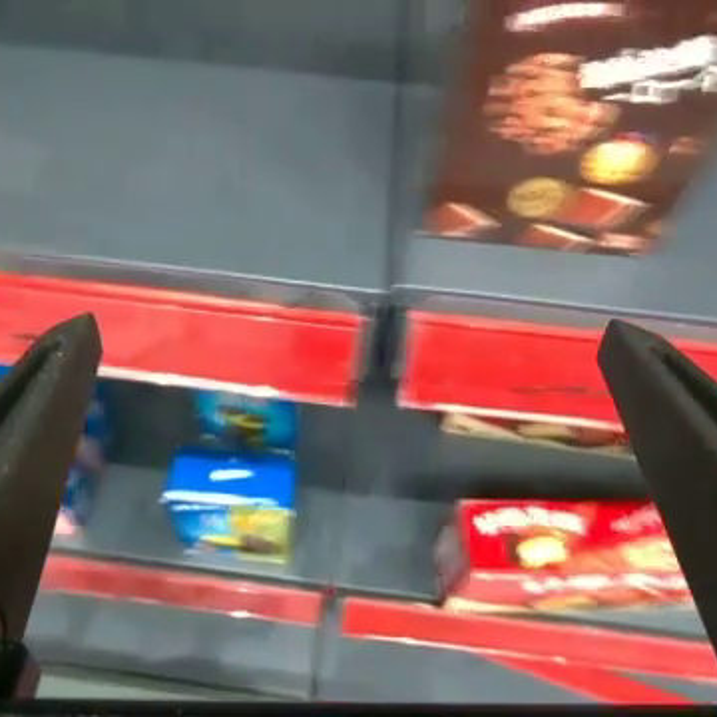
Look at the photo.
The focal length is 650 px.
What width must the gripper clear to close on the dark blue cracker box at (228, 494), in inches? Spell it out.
Four inches
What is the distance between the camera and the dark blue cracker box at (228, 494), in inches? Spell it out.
Nineteen inches
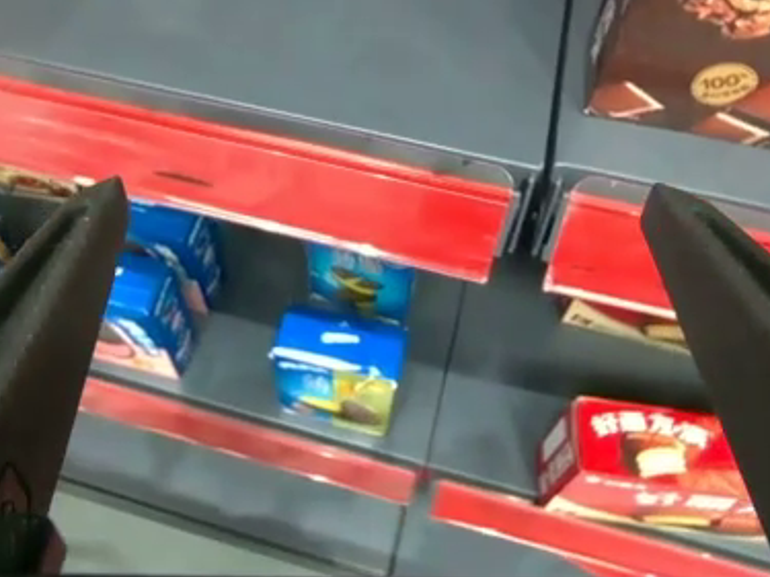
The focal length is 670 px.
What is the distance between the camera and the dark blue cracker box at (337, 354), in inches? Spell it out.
Nineteen inches
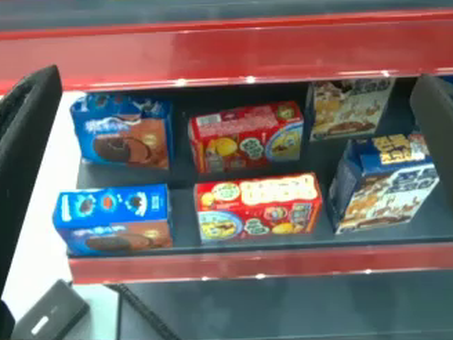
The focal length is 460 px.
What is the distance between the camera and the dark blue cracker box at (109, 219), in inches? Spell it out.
Eighteen inches
